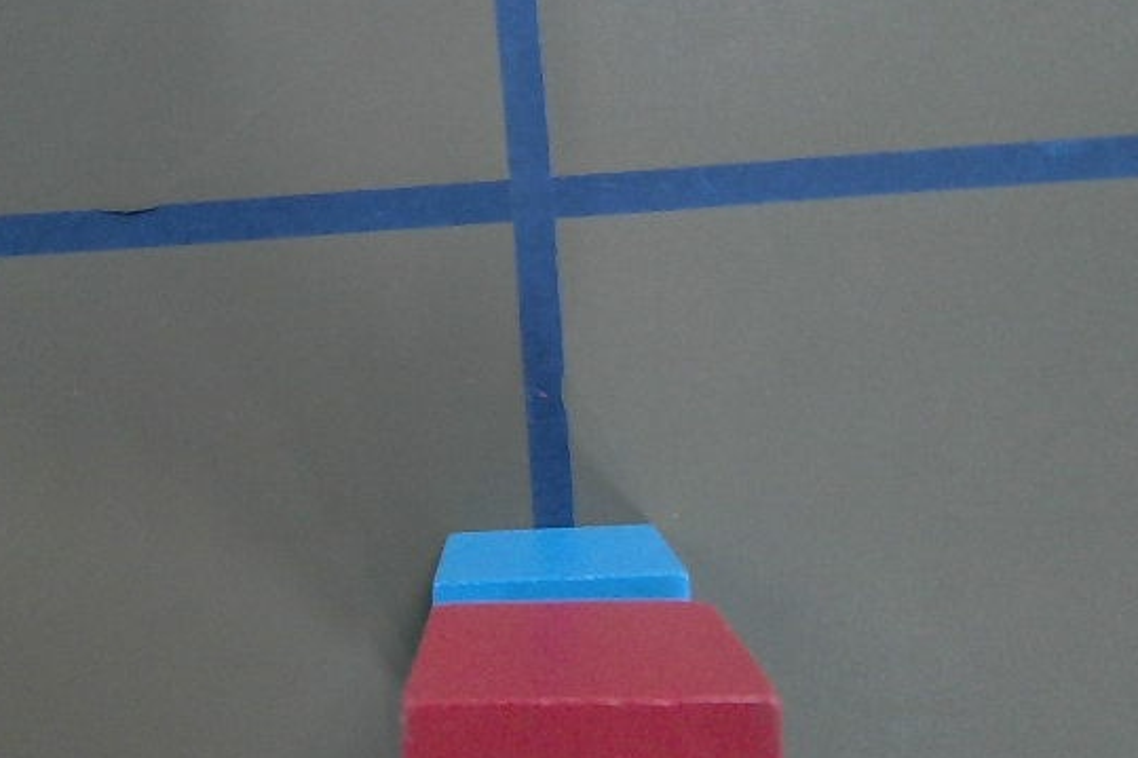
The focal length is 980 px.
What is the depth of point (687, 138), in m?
0.23
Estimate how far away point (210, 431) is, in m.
0.24
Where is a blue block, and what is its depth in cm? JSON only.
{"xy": [604, 560], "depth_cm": 20.5}
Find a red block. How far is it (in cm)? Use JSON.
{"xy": [558, 716], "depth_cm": 13.0}
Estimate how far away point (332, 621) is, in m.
0.24
